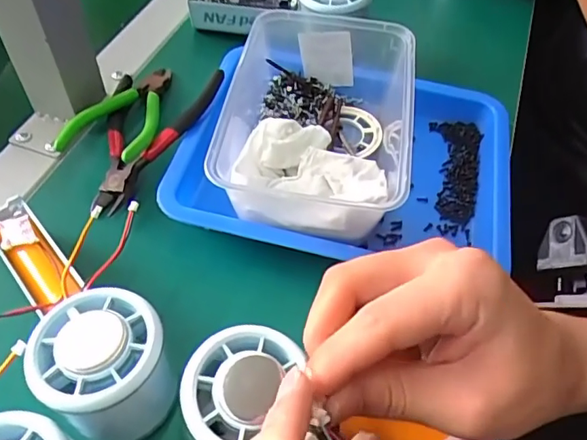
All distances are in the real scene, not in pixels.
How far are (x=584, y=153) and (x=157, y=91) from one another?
0.433 metres

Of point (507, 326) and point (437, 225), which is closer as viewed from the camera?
point (507, 326)

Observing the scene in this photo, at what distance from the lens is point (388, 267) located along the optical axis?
215 millimetres

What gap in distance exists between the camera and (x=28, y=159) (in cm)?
36.9

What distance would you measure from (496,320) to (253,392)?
0.104 m

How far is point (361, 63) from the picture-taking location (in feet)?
1.300

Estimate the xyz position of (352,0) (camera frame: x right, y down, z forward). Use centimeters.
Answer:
(4.6, -16.9, 40.5)

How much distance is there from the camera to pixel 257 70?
1.315 feet

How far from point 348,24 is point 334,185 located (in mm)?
129

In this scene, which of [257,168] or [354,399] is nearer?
[354,399]

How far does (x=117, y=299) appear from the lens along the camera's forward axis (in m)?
0.253

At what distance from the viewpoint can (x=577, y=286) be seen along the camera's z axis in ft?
0.879

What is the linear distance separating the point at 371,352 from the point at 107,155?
255 mm

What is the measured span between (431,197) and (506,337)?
0.178 metres

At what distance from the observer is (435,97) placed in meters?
0.398

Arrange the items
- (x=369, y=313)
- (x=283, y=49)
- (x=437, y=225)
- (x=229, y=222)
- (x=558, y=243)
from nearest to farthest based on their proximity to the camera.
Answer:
(x=369, y=313) < (x=558, y=243) < (x=229, y=222) < (x=437, y=225) < (x=283, y=49)

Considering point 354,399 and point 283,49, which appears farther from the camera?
point 283,49

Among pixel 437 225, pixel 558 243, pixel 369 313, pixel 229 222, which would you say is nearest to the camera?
pixel 369 313

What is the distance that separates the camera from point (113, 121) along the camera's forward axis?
1.269 feet

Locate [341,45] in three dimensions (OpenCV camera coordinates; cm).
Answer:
(3.6, -12.9, 39.1)

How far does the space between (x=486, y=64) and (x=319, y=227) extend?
1.719 ft

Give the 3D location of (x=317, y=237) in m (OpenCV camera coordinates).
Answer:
(0.014, 0.010, 0.318)

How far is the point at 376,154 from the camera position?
1.213 ft
